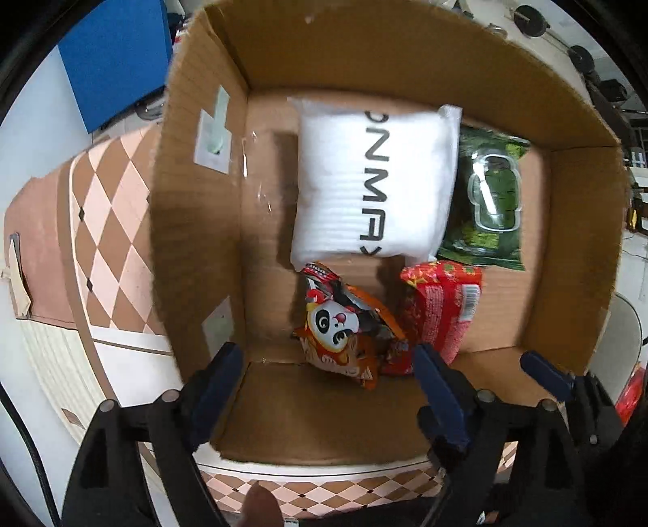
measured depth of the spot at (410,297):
7 inches.
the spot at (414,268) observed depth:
7 inches.
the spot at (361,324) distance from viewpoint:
6 inches.
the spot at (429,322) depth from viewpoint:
7 inches.
